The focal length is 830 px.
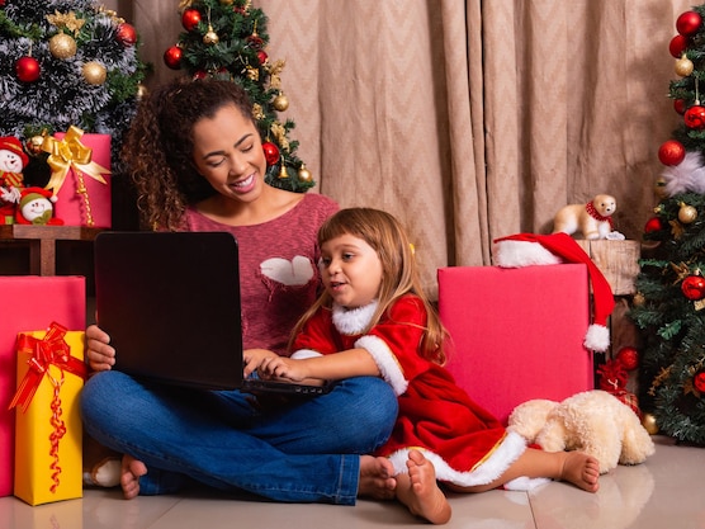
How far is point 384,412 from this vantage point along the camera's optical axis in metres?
1.52

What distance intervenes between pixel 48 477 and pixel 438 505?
709 mm

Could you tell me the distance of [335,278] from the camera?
1608 mm

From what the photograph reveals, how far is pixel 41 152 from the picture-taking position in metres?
2.02

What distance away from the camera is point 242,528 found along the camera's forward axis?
1.33m

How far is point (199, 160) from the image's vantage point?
184 cm

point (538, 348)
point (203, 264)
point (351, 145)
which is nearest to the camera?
point (203, 264)

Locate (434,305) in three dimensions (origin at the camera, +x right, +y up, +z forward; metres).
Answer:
(0.22, -0.11, 2.20)

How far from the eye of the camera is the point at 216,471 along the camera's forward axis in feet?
4.81

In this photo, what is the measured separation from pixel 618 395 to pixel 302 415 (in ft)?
2.66

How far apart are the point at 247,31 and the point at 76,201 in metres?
0.59

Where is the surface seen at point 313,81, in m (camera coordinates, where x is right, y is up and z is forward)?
(-0.11, 0.50, 2.30)

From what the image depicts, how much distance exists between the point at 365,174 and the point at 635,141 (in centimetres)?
70

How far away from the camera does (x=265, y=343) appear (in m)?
1.80

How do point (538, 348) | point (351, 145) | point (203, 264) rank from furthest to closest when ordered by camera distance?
point (351, 145) → point (538, 348) → point (203, 264)

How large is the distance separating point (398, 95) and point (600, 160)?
553mm

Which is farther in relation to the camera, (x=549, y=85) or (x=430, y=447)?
(x=549, y=85)

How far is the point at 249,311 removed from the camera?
181 cm

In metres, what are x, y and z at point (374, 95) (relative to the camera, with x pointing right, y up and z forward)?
(0.06, 0.45, 2.24)

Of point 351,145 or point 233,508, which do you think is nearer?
point 233,508

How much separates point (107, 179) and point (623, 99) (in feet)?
4.31

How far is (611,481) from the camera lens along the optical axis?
1.59m
